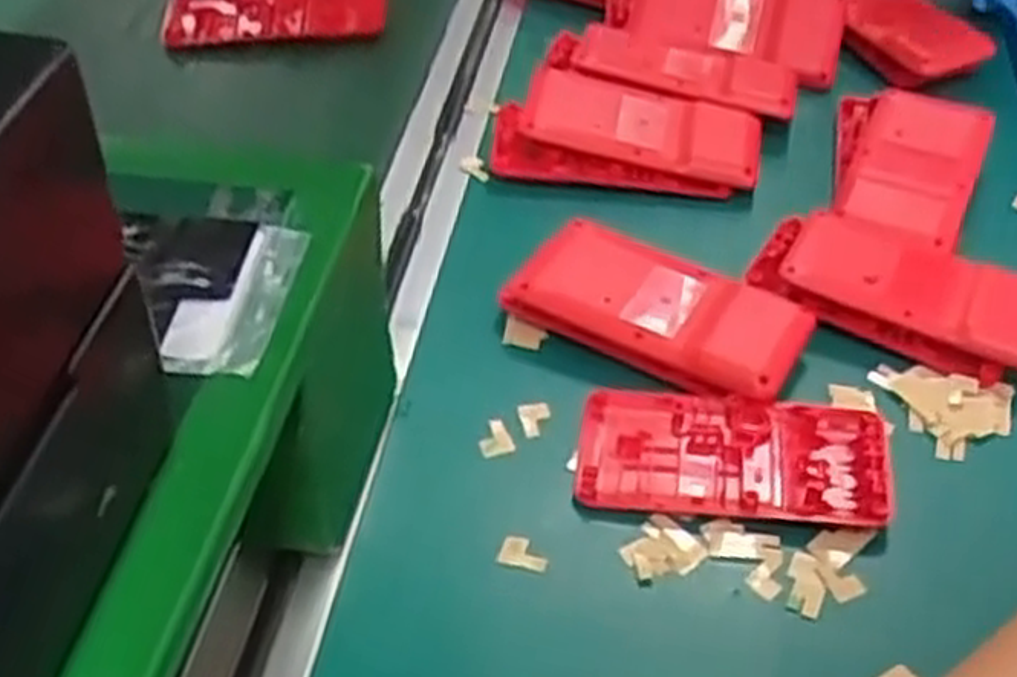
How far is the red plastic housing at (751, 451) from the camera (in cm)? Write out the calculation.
Edge pixels: (576, 451), (893, 472)
True size ≈ 12.6 cm
Size in pixels = sqrt((893 - 576)^2 + (472 - 451)^2) = 318 px
Focal length ≈ 1170 px
Depth = focal length * true size / size in pixels = 1170 * 12.6 / 318 = 46.4 cm
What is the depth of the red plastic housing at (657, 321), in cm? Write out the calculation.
Edge pixels: (525, 260), (794, 367)
True size ≈ 12.6 cm
Size in pixels = sqrt((794 - 525)^2 + (367 - 260)^2) = 289 px
Depth = focal length * true size / size in pixels = 1170 * 12.6 / 289 = 51.0 cm
